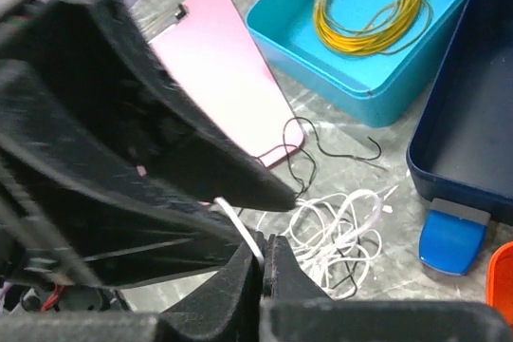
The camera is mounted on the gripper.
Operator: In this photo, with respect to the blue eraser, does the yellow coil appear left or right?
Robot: left
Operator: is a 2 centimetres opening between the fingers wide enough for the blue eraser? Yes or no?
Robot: No.
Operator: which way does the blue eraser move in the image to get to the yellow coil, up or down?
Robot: up
